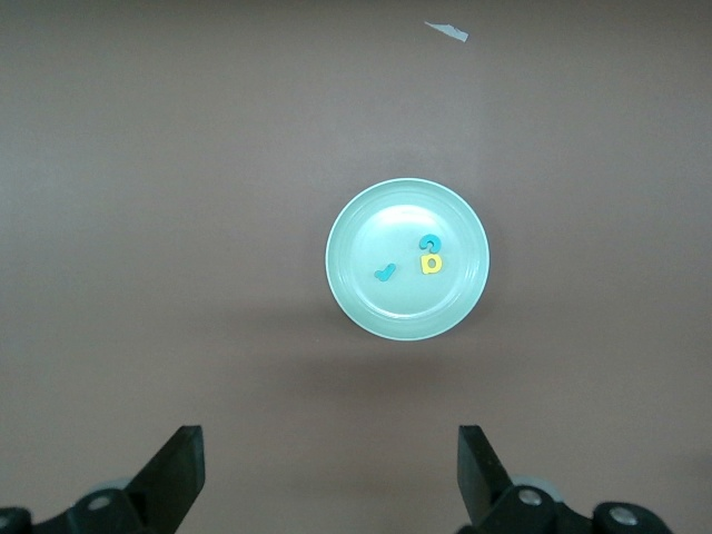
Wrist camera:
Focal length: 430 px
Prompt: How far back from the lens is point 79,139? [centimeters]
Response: 55.1 cm

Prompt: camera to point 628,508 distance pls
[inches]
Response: 3.8 in

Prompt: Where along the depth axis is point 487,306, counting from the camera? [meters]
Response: 0.548 m

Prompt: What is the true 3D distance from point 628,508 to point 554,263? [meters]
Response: 0.483 m

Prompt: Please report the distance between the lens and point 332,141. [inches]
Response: 21.1 in

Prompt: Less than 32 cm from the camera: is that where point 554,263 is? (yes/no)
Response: no

